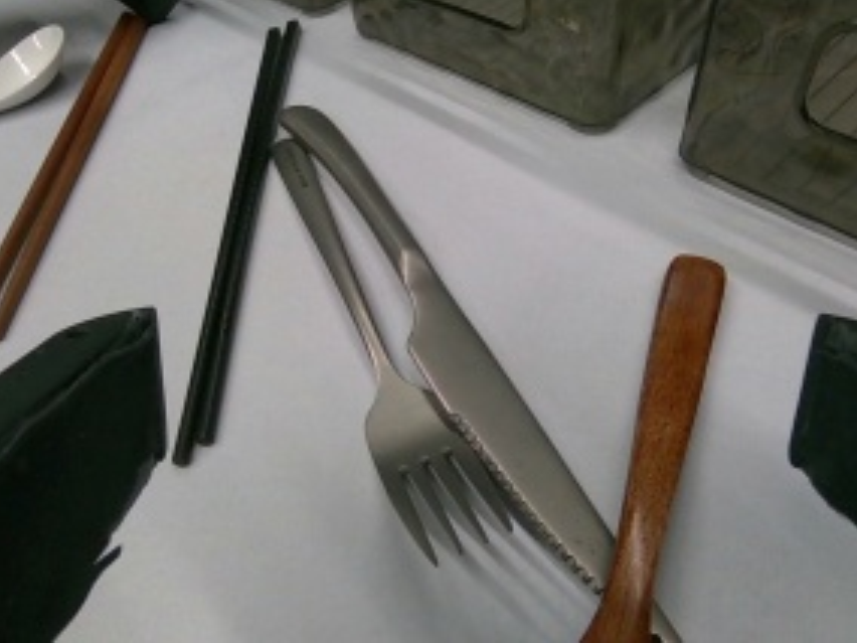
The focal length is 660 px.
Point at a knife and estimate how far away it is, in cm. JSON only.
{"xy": [484, 406], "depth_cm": 17.0}
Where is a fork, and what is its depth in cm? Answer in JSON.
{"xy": [426, 457], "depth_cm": 16.4}
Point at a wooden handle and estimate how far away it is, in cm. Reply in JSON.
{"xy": [689, 312], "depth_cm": 17.8}
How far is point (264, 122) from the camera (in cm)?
27.8
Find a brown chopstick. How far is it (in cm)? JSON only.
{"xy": [40, 191], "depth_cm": 26.8}
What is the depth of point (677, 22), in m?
0.241
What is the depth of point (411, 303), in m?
0.202
